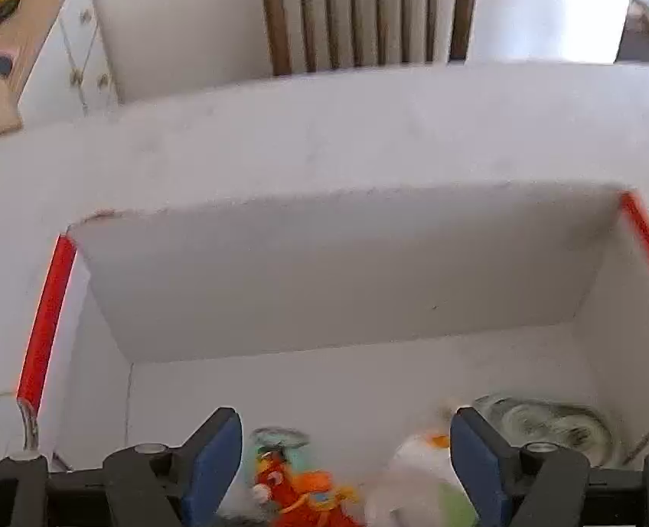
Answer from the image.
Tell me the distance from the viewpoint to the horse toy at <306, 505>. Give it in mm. 223 mm.
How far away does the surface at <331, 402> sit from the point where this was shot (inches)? 11.0 in.
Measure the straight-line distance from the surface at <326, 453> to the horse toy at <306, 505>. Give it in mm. 41 mm.
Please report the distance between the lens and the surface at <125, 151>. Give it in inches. 16.4 in.
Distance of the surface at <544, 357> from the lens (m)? 0.295 m.
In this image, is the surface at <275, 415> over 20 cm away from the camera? Yes.
